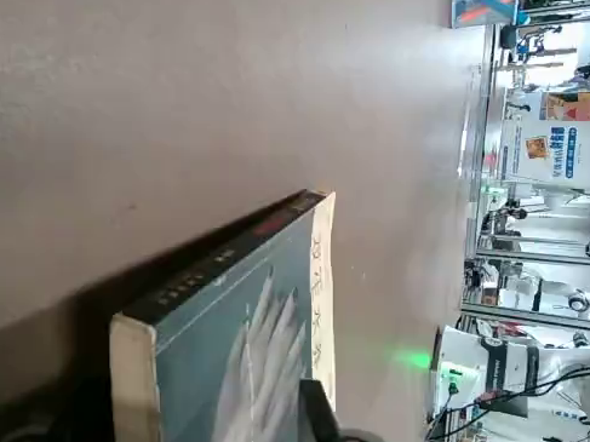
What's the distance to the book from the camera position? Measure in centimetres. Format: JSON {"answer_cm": 15}
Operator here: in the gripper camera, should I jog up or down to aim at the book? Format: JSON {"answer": "up"}
